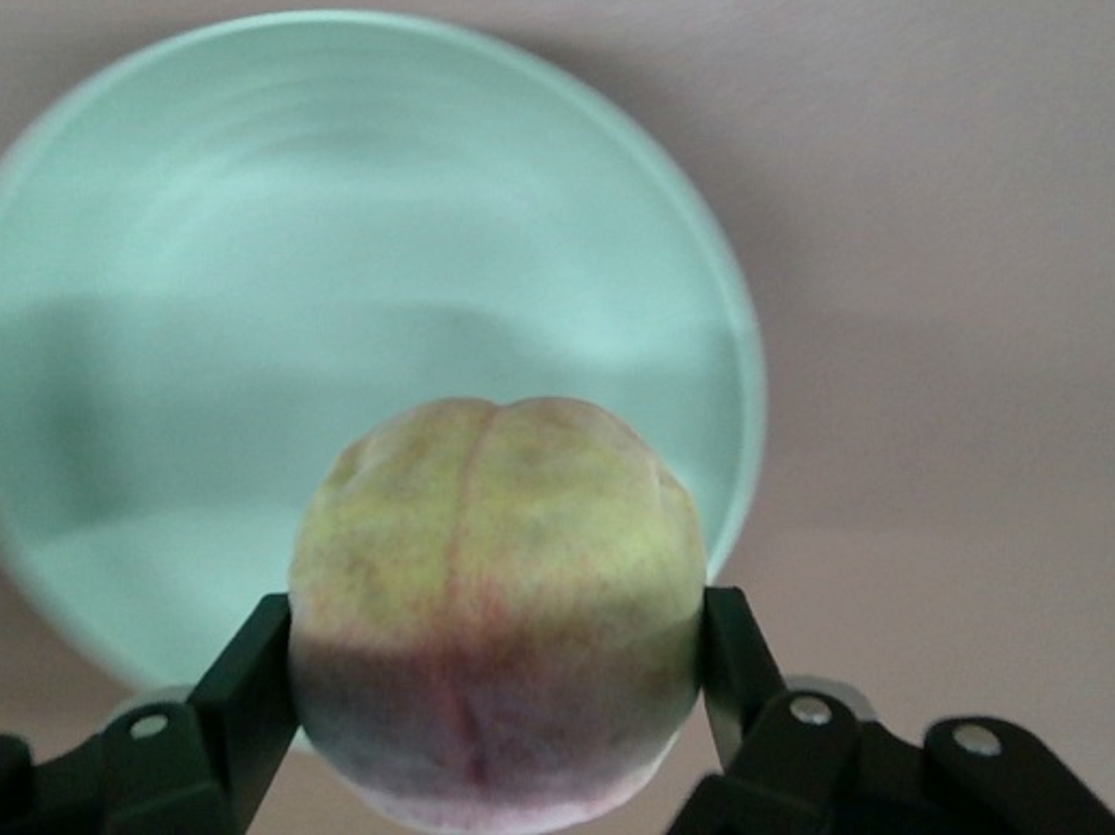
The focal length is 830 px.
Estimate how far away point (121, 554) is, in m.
0.259
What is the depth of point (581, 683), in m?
0.127
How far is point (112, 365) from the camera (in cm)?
24.8
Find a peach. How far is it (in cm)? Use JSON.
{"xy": [499, 567], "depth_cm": 12.9}
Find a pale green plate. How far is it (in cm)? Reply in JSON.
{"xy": [288, 228], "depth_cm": 23.8}
